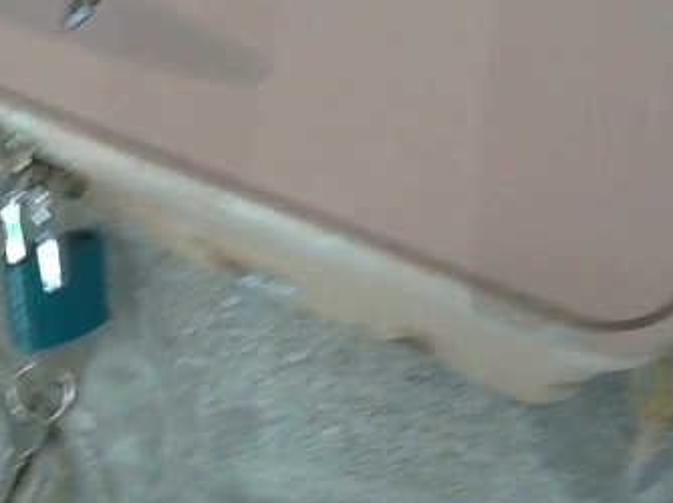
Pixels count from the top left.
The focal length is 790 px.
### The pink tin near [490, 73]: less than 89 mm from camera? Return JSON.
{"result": false}

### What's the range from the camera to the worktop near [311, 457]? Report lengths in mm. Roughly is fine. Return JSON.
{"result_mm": 191}

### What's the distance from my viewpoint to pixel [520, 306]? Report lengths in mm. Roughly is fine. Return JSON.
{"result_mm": 113}

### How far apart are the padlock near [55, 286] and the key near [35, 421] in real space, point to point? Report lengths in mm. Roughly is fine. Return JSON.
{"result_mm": 41}

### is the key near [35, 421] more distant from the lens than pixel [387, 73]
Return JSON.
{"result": true}

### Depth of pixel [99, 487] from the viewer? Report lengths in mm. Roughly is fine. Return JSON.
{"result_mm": 193}

